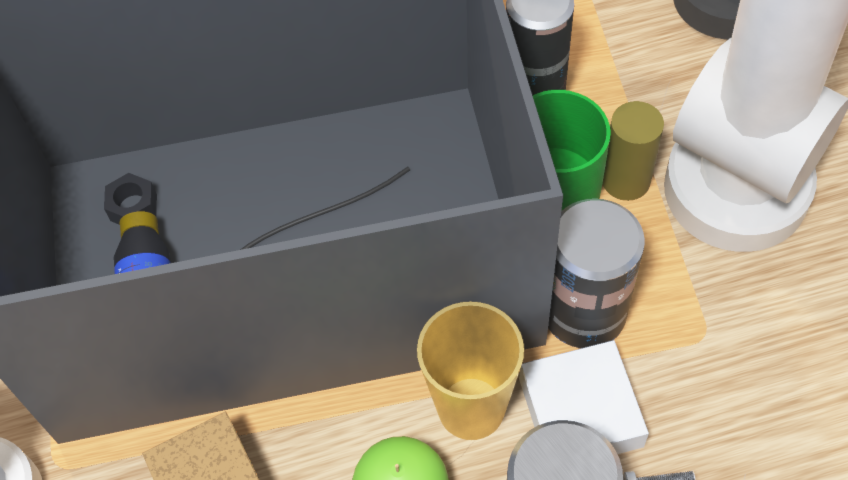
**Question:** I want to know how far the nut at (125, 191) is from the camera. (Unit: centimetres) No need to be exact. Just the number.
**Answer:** 100

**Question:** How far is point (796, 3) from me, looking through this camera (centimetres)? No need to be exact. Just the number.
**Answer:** 72

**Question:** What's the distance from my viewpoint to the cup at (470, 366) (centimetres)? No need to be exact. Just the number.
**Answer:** 90

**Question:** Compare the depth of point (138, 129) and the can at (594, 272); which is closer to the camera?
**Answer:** can at (594, 272)

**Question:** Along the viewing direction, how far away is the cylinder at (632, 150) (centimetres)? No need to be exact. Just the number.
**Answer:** 92

